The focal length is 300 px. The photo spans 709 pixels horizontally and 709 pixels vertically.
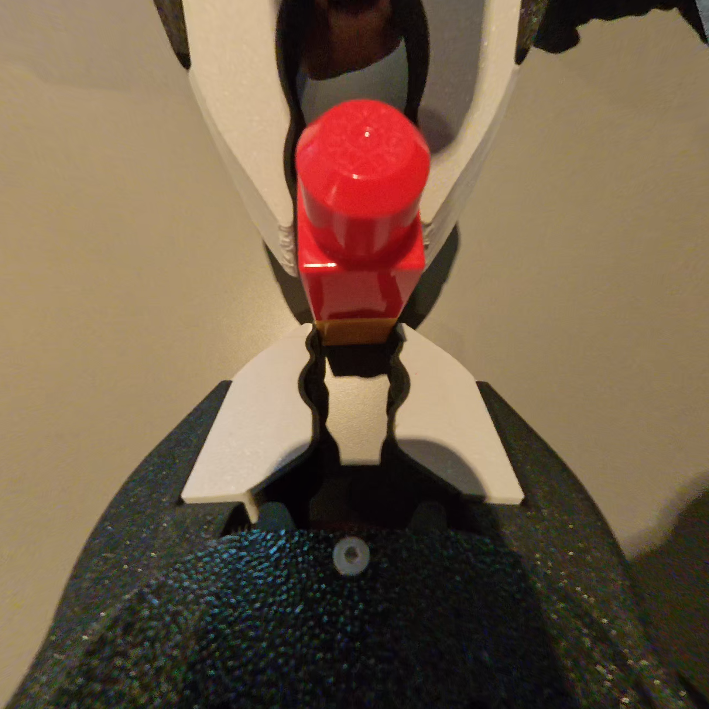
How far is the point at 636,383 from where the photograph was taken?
14.7cm

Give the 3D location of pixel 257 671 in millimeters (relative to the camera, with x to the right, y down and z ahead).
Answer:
(-13, 41, 39)

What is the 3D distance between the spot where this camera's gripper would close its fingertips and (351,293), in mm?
62

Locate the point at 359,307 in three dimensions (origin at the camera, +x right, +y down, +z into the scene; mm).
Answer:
(2, -15, 91)

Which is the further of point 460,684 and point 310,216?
point 310,216

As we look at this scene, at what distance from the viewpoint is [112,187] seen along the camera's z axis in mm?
160

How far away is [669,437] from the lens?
0.465ft

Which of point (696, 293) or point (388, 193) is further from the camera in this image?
point (696, 293)

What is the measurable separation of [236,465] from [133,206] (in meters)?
0.165

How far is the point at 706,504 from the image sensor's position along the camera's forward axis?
13.6cm

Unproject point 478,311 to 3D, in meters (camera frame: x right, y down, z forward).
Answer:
(0.064, -0.022, 0.153)

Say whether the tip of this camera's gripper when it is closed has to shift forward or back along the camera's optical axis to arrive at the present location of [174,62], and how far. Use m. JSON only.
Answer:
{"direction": "forward", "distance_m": 0.035}

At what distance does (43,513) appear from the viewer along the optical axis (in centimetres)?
12.6

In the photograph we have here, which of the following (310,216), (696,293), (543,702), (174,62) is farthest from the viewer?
(174,62)

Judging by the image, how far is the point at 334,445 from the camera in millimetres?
137

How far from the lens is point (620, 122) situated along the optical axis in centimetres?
18.0

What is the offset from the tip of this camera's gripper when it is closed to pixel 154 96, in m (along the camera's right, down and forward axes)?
(-0.117, -0.141, 0.029)

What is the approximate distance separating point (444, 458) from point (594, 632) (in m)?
0.035

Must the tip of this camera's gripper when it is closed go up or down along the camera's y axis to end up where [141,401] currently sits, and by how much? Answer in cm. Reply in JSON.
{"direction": "down", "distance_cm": 3.1}

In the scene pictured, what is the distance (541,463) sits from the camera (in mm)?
70

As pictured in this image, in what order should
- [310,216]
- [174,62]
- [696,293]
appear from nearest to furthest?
[310,216]
[696,293]
[174,62]

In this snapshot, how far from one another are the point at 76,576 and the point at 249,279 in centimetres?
12.7

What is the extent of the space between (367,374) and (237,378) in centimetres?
6.6

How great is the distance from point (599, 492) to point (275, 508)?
0.500 ft

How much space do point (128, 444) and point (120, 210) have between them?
0.397 feet

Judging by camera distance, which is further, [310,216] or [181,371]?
[181,371]

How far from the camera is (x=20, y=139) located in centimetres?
16.4
